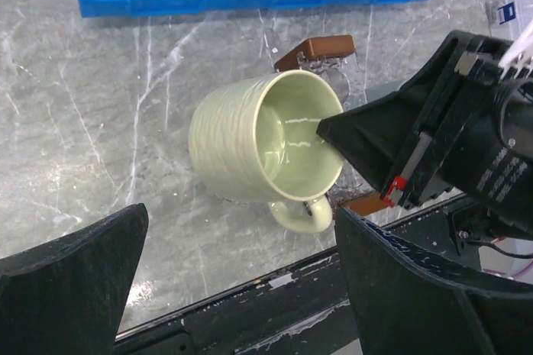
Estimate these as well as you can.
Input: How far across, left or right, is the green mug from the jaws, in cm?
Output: Right: 2.4 centimetres
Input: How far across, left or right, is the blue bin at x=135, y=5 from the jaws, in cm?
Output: Left: 10.4 centimetres
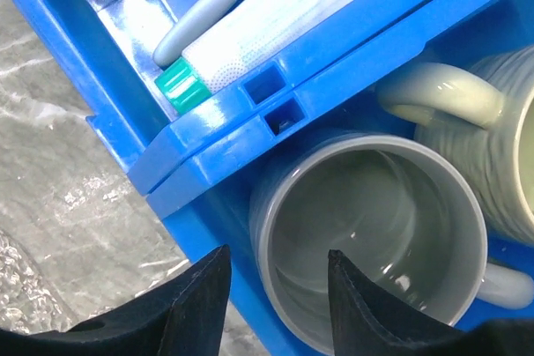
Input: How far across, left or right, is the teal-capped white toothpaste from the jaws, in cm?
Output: Left: 0.8 centimetres
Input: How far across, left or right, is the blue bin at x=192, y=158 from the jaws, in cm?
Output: Left: 2.4 centimetres
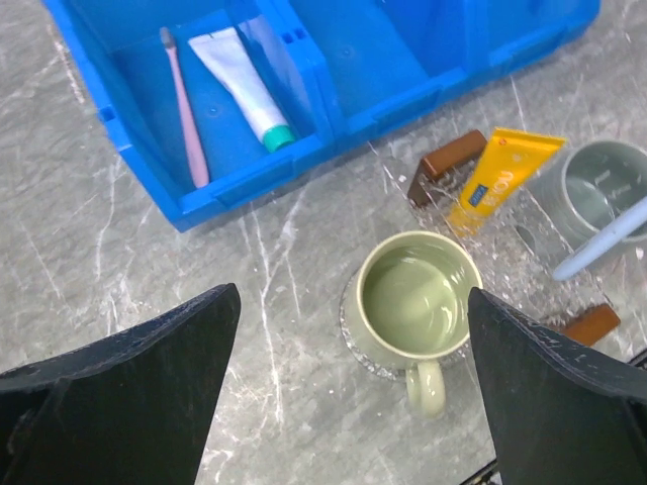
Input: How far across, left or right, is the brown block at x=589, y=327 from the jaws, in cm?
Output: Right: 16.7 centimetres
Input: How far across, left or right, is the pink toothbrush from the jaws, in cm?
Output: Left: 16.7 centimetres
